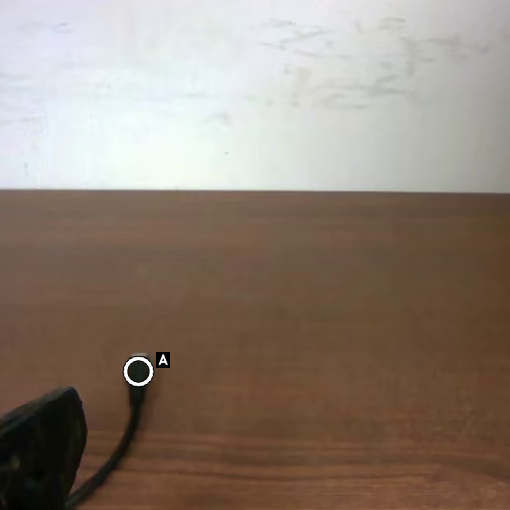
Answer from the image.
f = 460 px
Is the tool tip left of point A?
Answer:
no
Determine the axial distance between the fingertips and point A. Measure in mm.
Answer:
189
